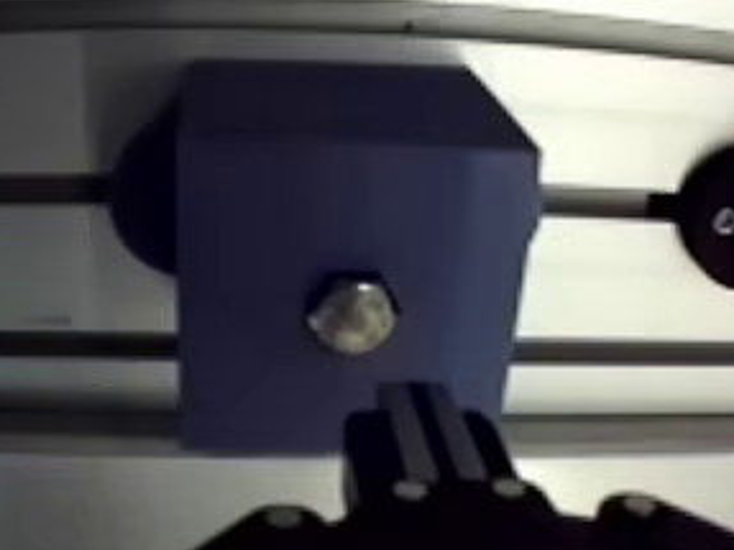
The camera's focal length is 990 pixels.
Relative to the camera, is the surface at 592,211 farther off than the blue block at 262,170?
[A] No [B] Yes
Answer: [B]
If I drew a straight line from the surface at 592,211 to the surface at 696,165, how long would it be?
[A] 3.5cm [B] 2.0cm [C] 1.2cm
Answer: [A]
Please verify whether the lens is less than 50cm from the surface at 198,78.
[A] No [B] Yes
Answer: [B]
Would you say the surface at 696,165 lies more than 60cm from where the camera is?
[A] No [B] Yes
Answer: [A]
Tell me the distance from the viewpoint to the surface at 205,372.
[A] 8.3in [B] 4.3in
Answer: [A]
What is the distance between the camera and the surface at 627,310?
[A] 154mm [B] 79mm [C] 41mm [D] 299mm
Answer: [D]
